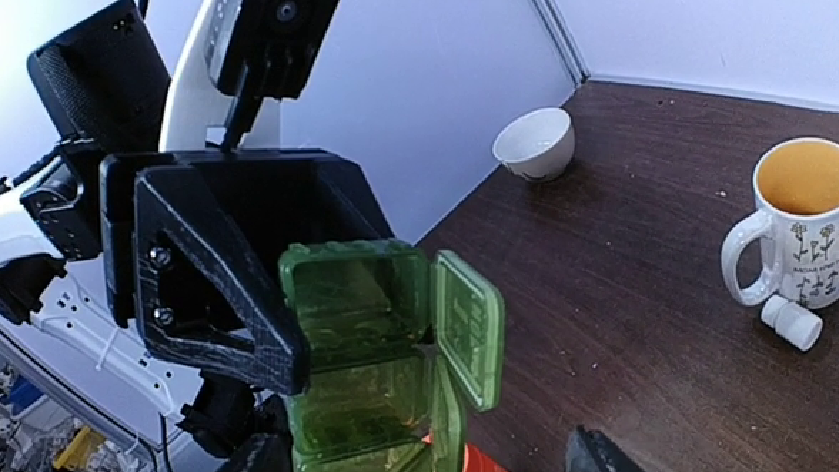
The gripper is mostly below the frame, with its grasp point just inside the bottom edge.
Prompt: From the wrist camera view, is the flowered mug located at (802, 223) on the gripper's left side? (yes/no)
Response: no

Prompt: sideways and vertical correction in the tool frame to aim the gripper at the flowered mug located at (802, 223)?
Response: Shift 26 cm right and 3 cm down.

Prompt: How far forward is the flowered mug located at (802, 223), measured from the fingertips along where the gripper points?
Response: The flowered mug located at (802, 223): 17 cm.

